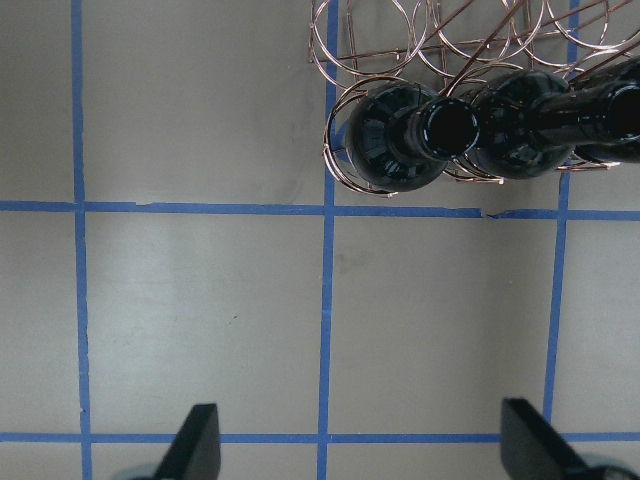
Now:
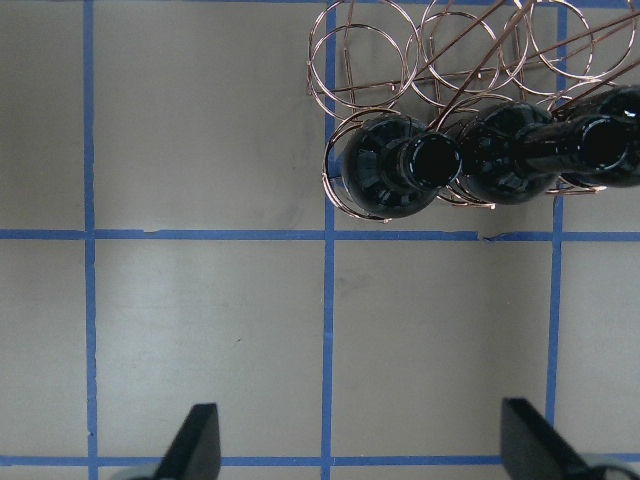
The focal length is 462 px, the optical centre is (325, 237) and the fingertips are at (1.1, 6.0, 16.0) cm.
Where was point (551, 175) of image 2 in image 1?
[567, 147]
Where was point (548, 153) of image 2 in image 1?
[569, 123]
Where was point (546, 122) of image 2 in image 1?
[563, 91]
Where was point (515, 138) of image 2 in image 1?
[531, 108]
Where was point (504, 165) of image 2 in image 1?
[517, 137]
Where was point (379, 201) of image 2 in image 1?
[385, 173]
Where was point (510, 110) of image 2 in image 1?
[524, 79]
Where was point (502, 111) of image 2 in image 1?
[515, 80]
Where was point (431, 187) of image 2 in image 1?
[446, 156]
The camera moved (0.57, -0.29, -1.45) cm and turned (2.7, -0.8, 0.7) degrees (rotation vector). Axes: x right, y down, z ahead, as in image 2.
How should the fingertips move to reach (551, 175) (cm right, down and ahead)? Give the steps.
Same point in image 1: (567, 147)
Lens distortion: small
Corrected for the turn = (567, 147) rotated by (-2.7, 0.8, -0.7) degrees = (572, 166)
Parallax in x = 572 - 551 = 21 px
Pixels from centre = 572 - 325 = 247 px
Depth = (focal length · move right - pixels from centre · move ahead) / parallax = (462 · 0.57 - 247 · (-1.45)) / 21 = (263.34 - (-358.15)) / 21 = 621.49 / 21 = 29.6 cm
Right of the camera = (x - centre x) · depth / focal length = (551 - 325) · 29.6 / 462 = 14.5 cm
Down from the camera = (y - centre y) · depth / focal length = (175 - 237) · 29.6 / 462 = -4.0 cm
Offset = (right, down, depth) - fingertips = (14.5, -4.0, 29.6) - (1.1, 6.0, 16.0) = (13.4, -10.0, 13.6) cm
Between the fingers? no
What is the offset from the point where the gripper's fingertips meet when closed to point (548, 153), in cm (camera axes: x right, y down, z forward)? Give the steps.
Same point in image 1: (569, 123)
Lens distortion: small
Corrected for the turn = (569, 123) rotated by (-2.7, 0.8, -0.7) degrees = (573, 142)
Parallax in x = 573 - 548 = 25 px
Pixels from centre = 573 - 325 = 248 px
Depth = (focal length · move right - pixels from centre · move ahead) / parallax = (462 · 0.57 - 248 · (-1.45)) / 25 = (263.34 - (-359.6)) / 25 = 622.94 / 25 = 24.9 cm
Right of the camera = (x - centre x) · depth / focal length = (548 - 325) · 24.9 / 462 = 12.0 cm
Down from the camera = (y - centre y) · depth / focal length = (153 - 237) · 24.9 / 462 = -4.5 cm
Offset = (right, down, depth) - fingertips = (12.0, -4.5, 24.9) - (1.1, 6.0, 16.0) = (10.9, -10.5, 8.9) cm
Between the fingers? no
